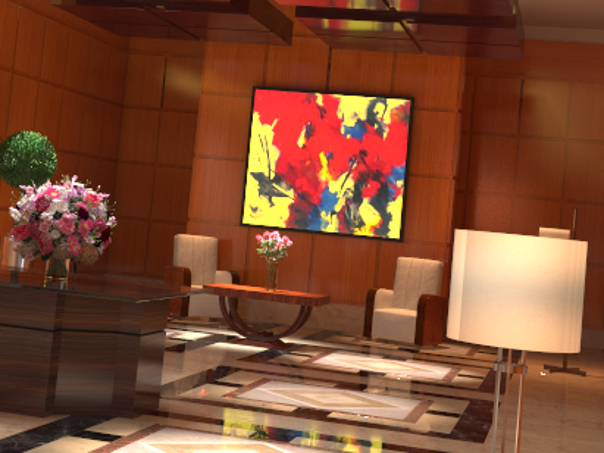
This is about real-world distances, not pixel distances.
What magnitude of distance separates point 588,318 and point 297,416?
9619mm

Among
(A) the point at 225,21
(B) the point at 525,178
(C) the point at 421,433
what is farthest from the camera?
(B) the point at 525,178

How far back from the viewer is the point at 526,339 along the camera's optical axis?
329cm

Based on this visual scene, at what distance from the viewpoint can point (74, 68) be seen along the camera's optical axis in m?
16.7

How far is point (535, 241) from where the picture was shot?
329 centimetres

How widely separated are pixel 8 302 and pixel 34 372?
0.43m

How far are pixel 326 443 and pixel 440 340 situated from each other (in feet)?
24.4

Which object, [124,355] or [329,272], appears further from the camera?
[329,272]

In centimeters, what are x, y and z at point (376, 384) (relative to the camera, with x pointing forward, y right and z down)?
(1085, 60, 127)

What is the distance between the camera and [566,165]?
17560 millimetres

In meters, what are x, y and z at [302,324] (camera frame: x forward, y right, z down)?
(13.35, -0.01, 0.98)

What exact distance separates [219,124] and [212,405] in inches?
311

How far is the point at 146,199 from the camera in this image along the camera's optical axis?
1866 cm

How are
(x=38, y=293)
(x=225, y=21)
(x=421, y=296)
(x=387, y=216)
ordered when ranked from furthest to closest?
(x=387, y=216), (x=421, y=296), (x=225, y=21), (x=38, y=293)

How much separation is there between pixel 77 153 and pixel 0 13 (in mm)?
3192

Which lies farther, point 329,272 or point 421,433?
point 329,272

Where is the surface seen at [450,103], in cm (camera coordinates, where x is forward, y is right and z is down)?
(1565, 177, -147)

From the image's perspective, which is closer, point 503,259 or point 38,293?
point 503,259

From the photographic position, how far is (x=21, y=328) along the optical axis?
24.6 ft

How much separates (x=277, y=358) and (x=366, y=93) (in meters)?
4.82

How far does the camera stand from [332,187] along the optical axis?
15.8 meters

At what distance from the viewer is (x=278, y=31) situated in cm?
1445

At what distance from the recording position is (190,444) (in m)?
7.15
